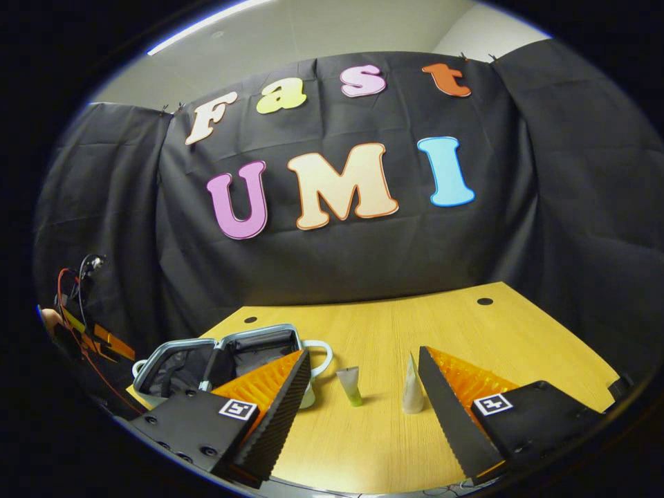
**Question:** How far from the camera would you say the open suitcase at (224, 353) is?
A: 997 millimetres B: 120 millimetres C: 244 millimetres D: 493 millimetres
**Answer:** D

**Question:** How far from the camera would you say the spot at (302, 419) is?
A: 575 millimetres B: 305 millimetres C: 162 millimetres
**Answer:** B

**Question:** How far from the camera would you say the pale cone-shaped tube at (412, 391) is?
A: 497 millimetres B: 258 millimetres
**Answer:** B

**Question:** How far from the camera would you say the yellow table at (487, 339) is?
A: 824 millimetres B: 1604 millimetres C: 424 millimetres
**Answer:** C

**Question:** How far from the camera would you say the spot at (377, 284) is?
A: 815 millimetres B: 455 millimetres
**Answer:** A

